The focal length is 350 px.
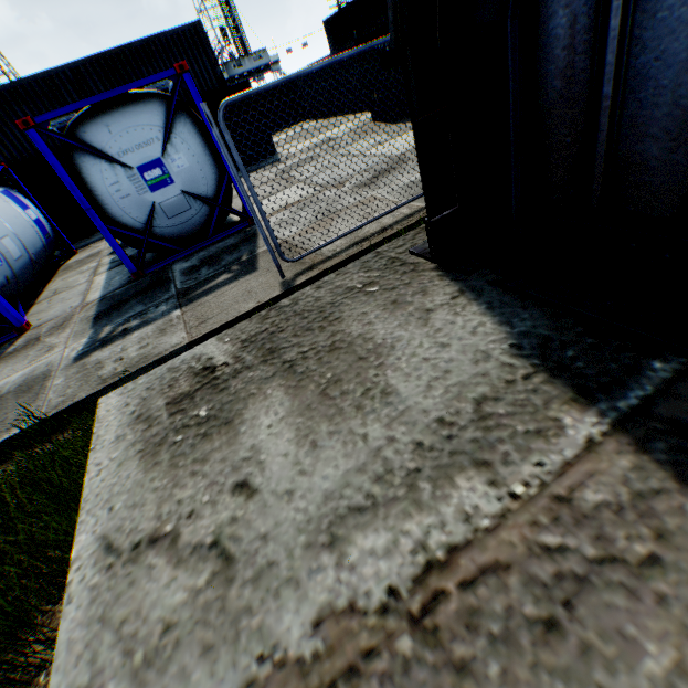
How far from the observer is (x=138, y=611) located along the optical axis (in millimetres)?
1557

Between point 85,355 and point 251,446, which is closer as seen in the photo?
point 251,446

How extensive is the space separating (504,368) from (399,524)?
102 cm

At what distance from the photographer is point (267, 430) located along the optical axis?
7.09ft

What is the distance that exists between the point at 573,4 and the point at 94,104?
7624mm

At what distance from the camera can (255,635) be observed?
4.43 ft

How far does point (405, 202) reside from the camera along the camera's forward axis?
5.49m

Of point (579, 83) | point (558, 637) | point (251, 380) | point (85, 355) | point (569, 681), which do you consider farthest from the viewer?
point (85, 355)

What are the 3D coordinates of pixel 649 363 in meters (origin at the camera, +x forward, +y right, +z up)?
(1.71, 1.48, -0.09)

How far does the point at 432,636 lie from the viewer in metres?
1.19

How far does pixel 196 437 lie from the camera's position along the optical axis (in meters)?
2.31

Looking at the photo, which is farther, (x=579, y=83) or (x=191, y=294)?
(x=191, y=294)

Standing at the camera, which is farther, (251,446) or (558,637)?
(251,446)

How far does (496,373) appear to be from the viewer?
1954mm

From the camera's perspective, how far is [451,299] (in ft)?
8.56

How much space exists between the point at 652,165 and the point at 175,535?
9.79 feet

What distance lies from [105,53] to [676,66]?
2236 centimetres

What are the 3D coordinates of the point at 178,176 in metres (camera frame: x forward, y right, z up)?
(7.09, -3.34, 3.40)

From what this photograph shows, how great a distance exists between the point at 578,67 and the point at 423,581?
97.3 inches

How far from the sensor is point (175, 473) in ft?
6.96

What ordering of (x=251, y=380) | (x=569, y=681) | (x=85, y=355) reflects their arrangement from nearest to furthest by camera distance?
(x=569, y=681) < (x=251, y=380) < (x=85, y=355)

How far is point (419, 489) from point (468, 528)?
0.83 feet

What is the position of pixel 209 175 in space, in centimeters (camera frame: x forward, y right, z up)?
(742, -285, 358)
